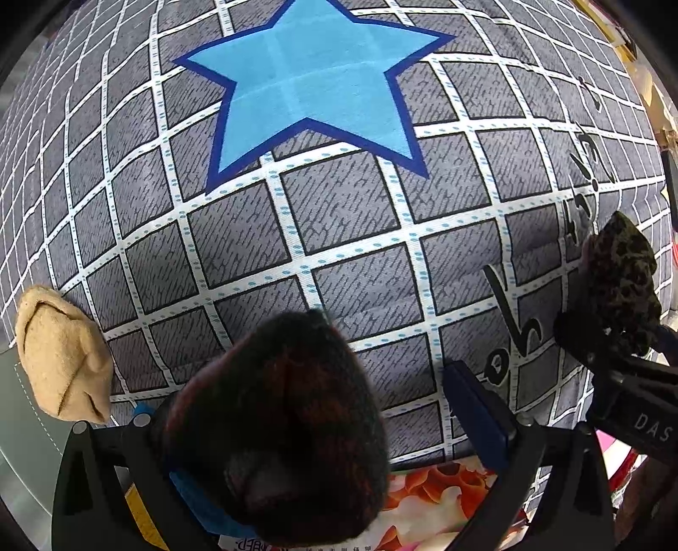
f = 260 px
What depth would a depth sensor at the camera report for pixel (459, 378)? A rough figure will do.
8 cm

Find the depth of pixel (334, 271). A rough figure will do.
9 cm

How long would a straight line from pixel (334, 271) to pixel (311, 72) be? A rough figure will do.
8 cm

Is distance camera to pixel (473, 228) smaller than 6 cm? Answer yes or no.
No

depth of pixel (326, 173)
A rough figure will do.
8 cm

What depth does the camera see pixel (161, 111) at? A rough figure will do.
7 cm

